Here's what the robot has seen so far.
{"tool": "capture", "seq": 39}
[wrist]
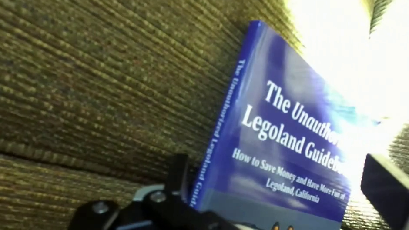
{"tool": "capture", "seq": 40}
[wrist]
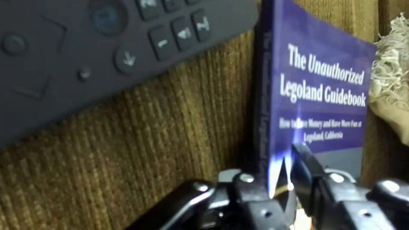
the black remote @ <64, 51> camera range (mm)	89
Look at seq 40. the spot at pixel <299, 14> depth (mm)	168
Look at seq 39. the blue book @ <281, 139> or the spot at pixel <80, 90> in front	spot at pixel <80, 90>
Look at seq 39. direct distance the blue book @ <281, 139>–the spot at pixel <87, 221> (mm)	112
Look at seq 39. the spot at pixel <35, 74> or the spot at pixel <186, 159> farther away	spot at pixel <186, 159>
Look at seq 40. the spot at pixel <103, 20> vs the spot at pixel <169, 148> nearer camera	spot at pixel <103, 20>
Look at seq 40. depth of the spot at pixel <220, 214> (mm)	117
